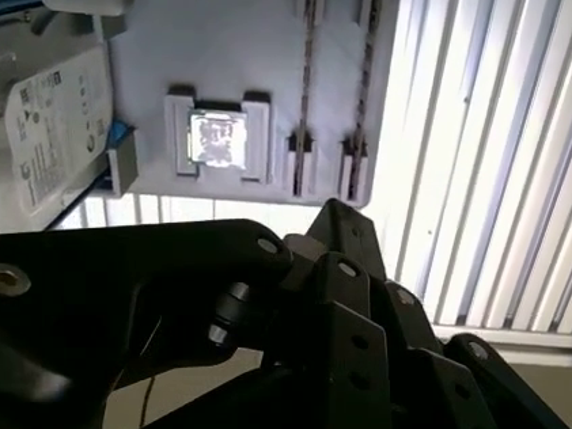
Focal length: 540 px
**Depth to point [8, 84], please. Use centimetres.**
23.7 cm

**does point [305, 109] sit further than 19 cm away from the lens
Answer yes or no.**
Yes

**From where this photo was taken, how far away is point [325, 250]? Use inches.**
5.3 in

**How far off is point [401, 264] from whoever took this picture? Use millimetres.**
407 mm

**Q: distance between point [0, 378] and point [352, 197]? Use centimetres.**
29.5 cm

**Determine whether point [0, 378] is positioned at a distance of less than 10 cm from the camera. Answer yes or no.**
Yes

